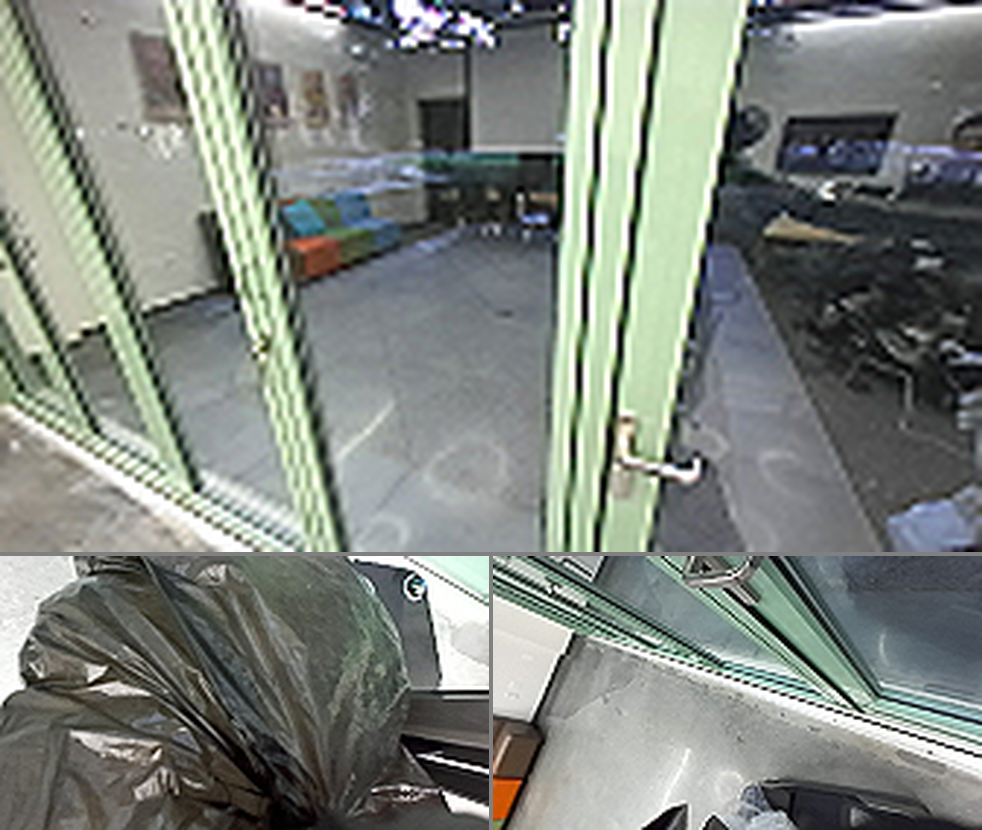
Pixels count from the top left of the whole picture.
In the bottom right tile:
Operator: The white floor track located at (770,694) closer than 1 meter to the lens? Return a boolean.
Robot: false
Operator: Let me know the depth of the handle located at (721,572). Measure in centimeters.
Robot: Somewhere near 32 centimeters.
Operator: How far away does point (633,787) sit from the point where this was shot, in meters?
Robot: Around 2.08 meters.
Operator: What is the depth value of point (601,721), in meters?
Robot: 2.74 meters, roughly.
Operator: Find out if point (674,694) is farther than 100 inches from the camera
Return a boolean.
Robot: false
